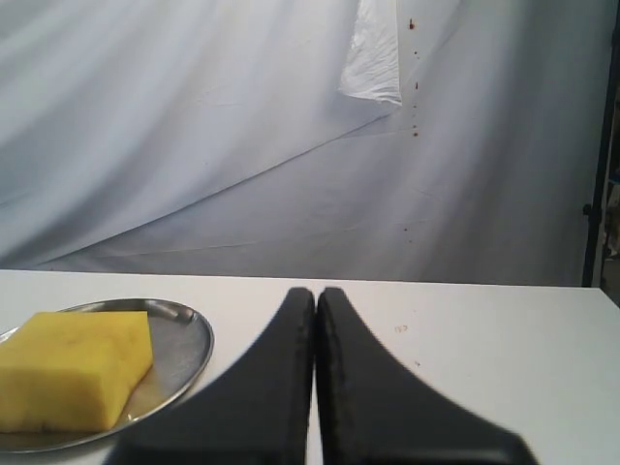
The distance between the lens and the plate at column 179, row 343 is 22.0 inches.
Judging by eye, the sponge at column 73, row 368 is 16.4 inches from the camera.
The picture puts the spot at pixel column 384, row 193 at a depth of 48.9 inches.
